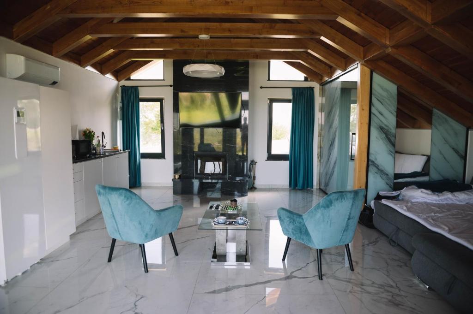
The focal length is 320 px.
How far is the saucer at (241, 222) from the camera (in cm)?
324.3
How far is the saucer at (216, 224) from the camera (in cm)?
322.7
